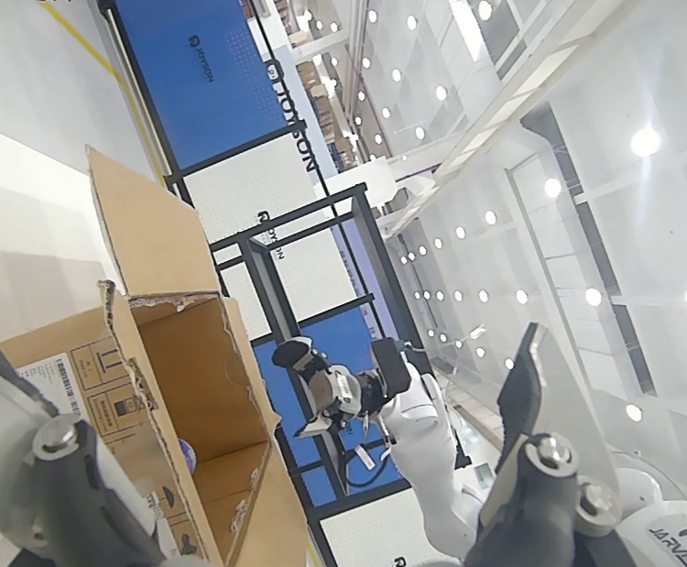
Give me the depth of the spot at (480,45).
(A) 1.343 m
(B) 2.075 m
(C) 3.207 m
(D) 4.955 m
D
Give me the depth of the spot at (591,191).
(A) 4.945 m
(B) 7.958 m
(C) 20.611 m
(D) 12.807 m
A
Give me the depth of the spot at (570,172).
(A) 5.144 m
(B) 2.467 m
A
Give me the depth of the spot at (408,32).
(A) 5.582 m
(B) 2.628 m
A
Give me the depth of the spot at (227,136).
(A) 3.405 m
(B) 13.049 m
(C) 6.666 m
A
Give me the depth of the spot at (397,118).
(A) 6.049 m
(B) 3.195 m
A
